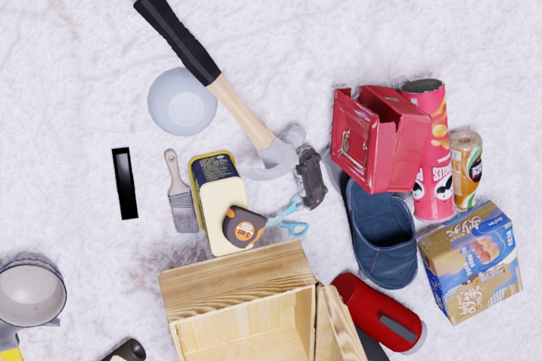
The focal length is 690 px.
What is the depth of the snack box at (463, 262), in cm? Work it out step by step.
Edges: (428, 279), (515, 240)
True size across the line of sight ≈ 17.5 cm
Size in pixels = √((515 − 428)² + (279 − 240)²) = 95 px
Distance from the camera = focal length × true size ÷ size in pixels = 690 × 17.5 ÷ 95 = 127.1 cm
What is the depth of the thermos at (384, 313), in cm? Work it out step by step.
Edges: (331, 281), (424, 341)
True size across the line of sight ≈ 20.2 cm
Size in pixels = √((424 − 331)² + (341 − 281)²) = 111 px
Distance from the camera = focal length × true size ÷ size in pixels = 690 × 20.2 ÷ 111 = 125.6 cm
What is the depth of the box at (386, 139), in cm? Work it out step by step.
Edges: (378, 85), (378, 193)
True size across the line of sight ≈ 16.2 cm
Size in pixels = 193 − 85 = 108 px
Distance from the camera = focal length × true size ÷ size in pixels = 690 × 16.2 ÷ 108 = 103.5 cm
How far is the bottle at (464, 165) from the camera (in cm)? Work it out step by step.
Edges: (461, 128), (466, 210)
True size across the line of sight ≈ 14.4 cm
Size in pixels = √((466 − 461)² + (210 − 128)²) = 82 px
Distance from the camera = focal length × true size ÷ size in pixels = 690 × 14.4 ÷ 82 = 121.2 cm
